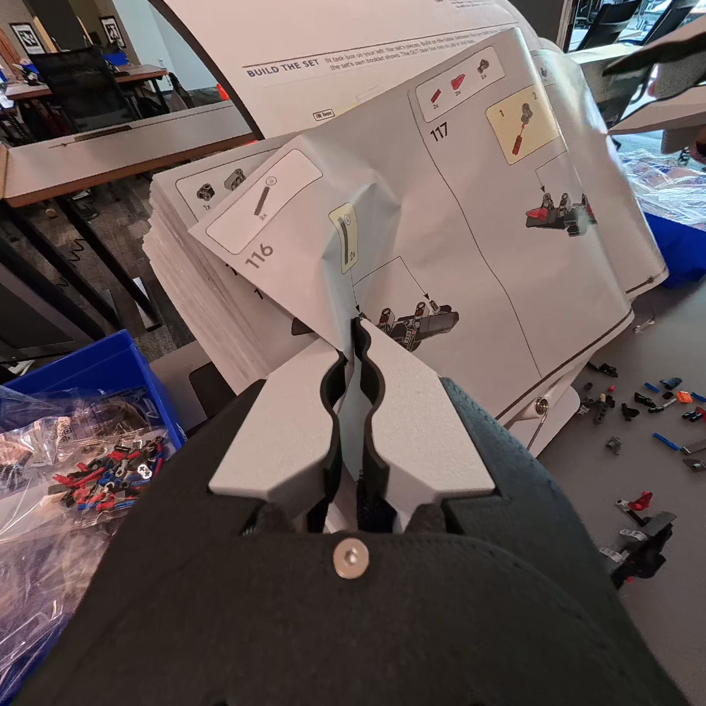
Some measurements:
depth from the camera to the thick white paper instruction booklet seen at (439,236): 167 mm
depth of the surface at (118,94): 2418 mm
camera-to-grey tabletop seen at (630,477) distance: 324 mm
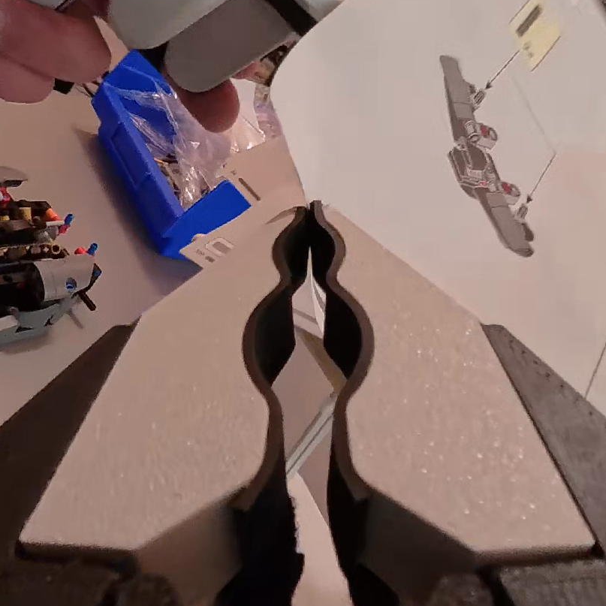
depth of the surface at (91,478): 72 mm
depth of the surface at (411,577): 73 mm
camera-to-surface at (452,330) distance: 94 mm
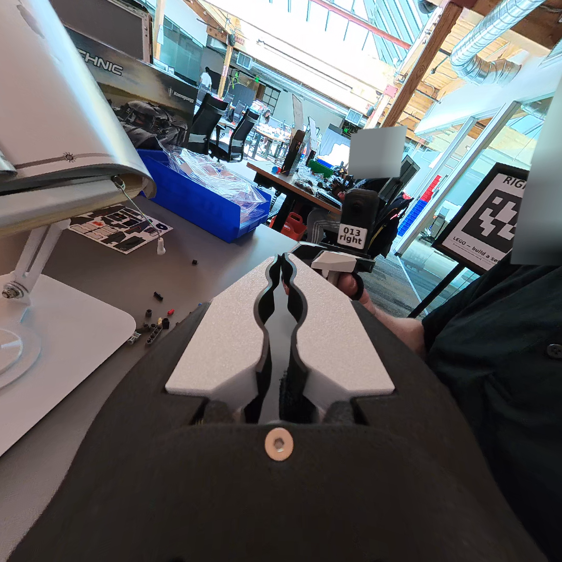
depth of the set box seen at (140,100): 511 mm
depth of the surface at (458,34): 3411 mm
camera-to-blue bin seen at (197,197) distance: 538 mm
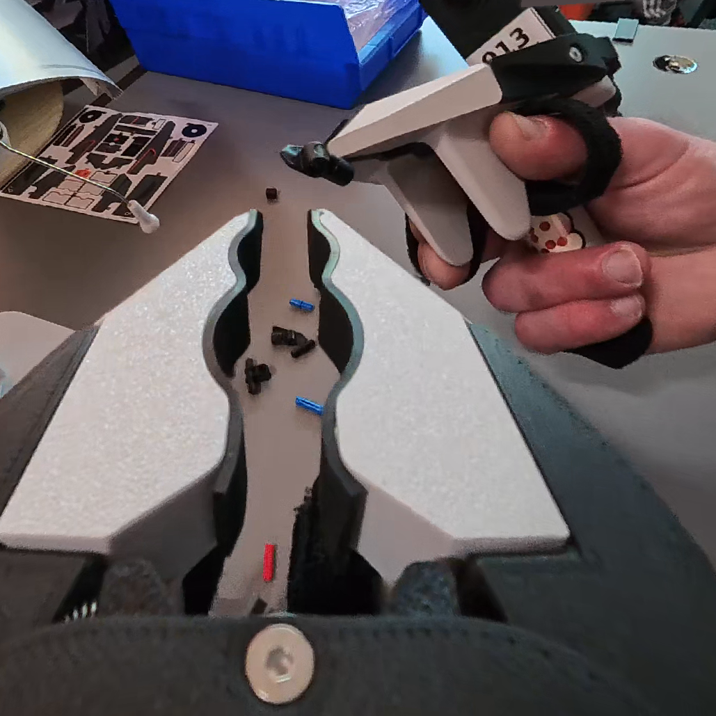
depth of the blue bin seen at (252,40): 472 mm
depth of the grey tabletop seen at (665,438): 319 mm
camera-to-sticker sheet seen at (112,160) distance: 472 mm
